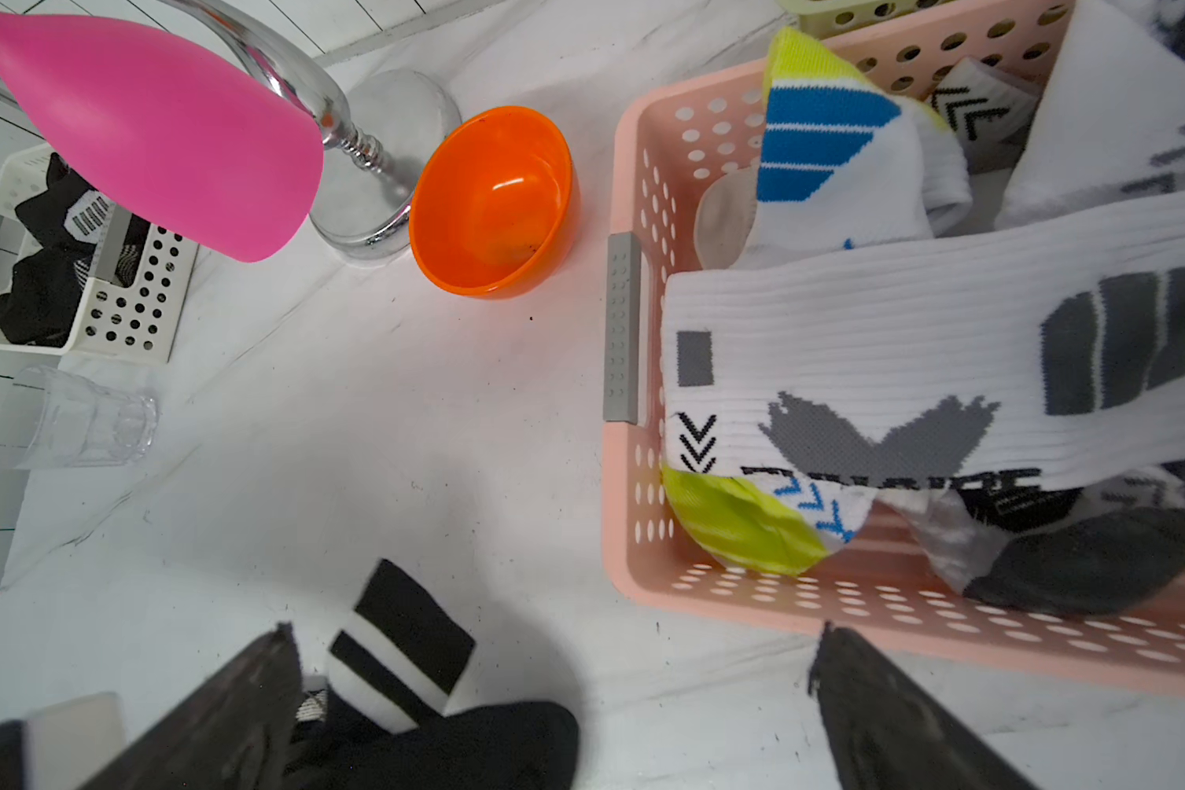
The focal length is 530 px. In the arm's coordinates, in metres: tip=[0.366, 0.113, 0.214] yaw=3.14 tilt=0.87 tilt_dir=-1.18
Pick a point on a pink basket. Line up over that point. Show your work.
Pink basket: pixel (1164, 644)
Going straight down, the gripper lands at: (681, 604)
Error right in the picture: about 0.141 m
Error up in the picture: about -0.007 m
Picture right, in the arm's axes = (cos(yaw), sin(yaw)) = (cos(3.14), sin(3.14)) = (-1.000, 0.002)
Picture up, in the arm's axes = (-sin(yaw), cos(yaw)) = (-0.002, -1.000)
Move = error right * picture right + error up * picture up = 0.141 * (-1.000, 0.002) + (-0.007) * (-0.002, -1.000) = (-0.141, 0.007) m
Goal = tip + move = (0.366, 0.113) + (-0.141, 0.007) = (0.225, 0.120) m
Length of the move = sqrt((-0.141)^2 + 0.007^2) = 0.141 m
Lined up to begin with (within 0.02 m)? 0.141 >= 0.02, so no
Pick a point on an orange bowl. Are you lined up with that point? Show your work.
Orange bowl: pixel (498, 189)
Going straight down, the gripper lands at: (681, 604)
Error right in the picture: about -0.115 m
Error up in the picture: about 0.229 m
Picture right, in the arm's axes = (cos(yaw), sin(yaw)) = (cos(3.14), sin(3.14)) = (-1.000, 0.002)
Picture up, in the arm's axes = (-sin(yaw), cos(yaw)) = (-0.002, -1.000)
Move = error right * picture right + error up * picture up = -0.115 * (-1.000, 0.002) + 0.229 * (-0.002, -1.000) = (0.115, -0.229) m
Goal = tip + move = (0.366, 0.113) + (0.115, -0.229) = (0.481, -0.116) m
Length of the move = sqrt(0.115^2 + (-0.229)^2) = 0.256 m
Lined up (within 0.02 m)? 0.256 >= 0.02, so no
